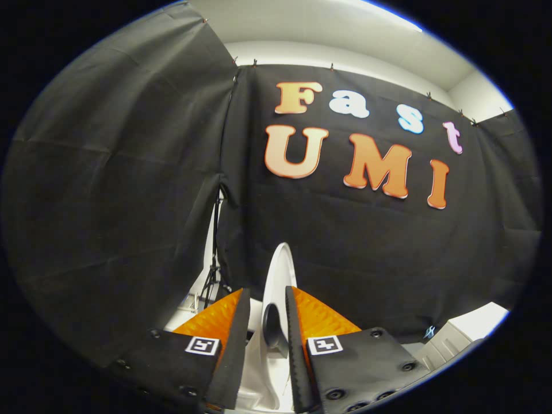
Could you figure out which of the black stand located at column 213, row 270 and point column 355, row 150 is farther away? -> black stand located at column 213, row 270
